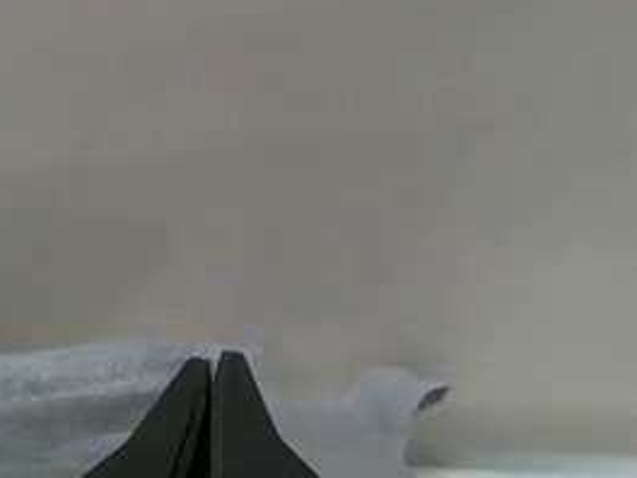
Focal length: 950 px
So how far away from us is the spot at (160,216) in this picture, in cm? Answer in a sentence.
Measured from the camera, the spot at (160,216) is 67.6 cm away.
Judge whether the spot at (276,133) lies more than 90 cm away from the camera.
No.
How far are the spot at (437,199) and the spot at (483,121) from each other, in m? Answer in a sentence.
The distance of the spot at (437,199) from the spot at (483,121) is about 0.068 m.
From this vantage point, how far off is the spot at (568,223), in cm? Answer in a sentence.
Seen from the camera, the spot at (568,223) lies at a depth of 58.6 cm.
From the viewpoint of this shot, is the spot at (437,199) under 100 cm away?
Yes.
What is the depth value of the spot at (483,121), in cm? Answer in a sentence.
Looking through the camera, the spot at (483,121) is about 55.0 cm away.
